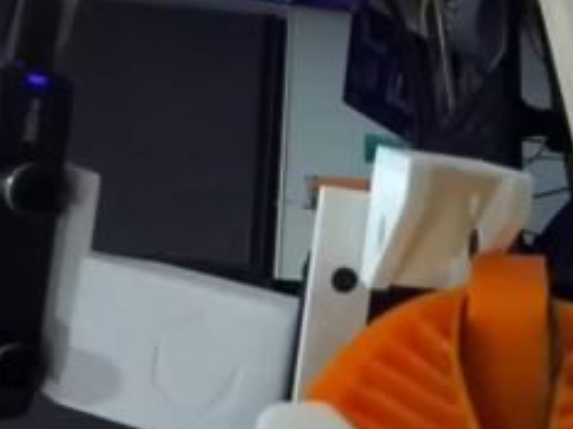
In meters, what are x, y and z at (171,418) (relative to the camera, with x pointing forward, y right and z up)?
(0.326, -0.039, -0.072)

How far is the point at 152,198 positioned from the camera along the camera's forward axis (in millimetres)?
2808

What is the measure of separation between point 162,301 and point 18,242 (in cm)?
5.0

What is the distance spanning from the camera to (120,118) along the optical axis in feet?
9.777

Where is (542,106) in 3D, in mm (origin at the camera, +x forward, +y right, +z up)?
(1016, 295, 129)

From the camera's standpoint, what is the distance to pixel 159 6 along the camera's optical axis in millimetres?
3266

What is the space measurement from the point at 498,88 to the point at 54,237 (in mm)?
616

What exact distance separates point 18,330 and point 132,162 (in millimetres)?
2583

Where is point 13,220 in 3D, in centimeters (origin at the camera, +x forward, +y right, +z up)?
(32.4, -8.7, -0.3)

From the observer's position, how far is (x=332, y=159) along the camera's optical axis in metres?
2.860

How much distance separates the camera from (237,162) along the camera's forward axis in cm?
289.7

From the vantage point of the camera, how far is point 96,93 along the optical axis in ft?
9.934

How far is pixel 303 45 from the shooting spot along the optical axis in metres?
3.133

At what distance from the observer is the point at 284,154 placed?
287.1cm

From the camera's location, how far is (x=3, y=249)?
0.323m
